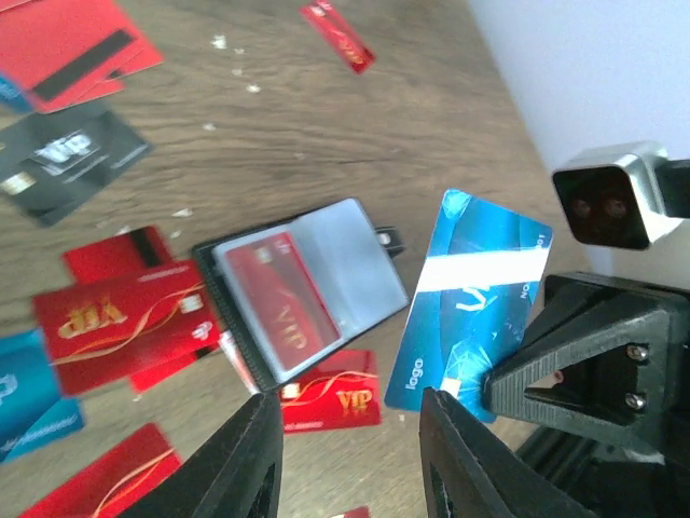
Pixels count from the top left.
Input: left/right + up/down from the gripper axis to the blue VIP card at pixel (487, 254)
Answer in mm.
Output: right 53 millimetres, up 6 millimetres
Input: For this image, determine the depth of the blue VIP card at pixel (487, 254). Answer in mm.
Output: roughly 163 millimetres
Input: Please find the distance between the red credit card at pixel (115, 328) and the gripper's fingertips. Answer in mm.
Output: roughly 181 millimetres
